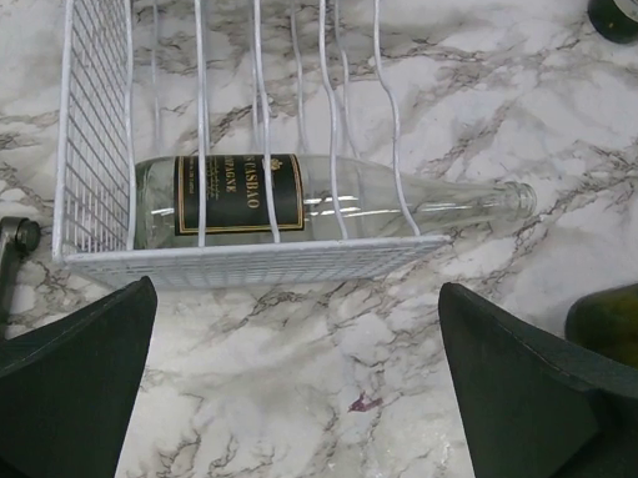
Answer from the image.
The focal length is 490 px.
1. farther from camera: the spot at pixel (241, 191) than the spot at pixel (543, 107)?
nope
2. checking depth order, the spot at pixel (512, 463) or the spot at pixel (24, 161) nearer the camera?
spot at pixel (512, 463)
3. Compute the depth difference, the spot at pixel (450, 227) minus the spot at pixel (507, 390). (Unit: inches) Leave out the unit.
12.8
4. How far off is the spot at pixel (518, 212) from whoever took this picture in inches? Leave out the unit.
15.6
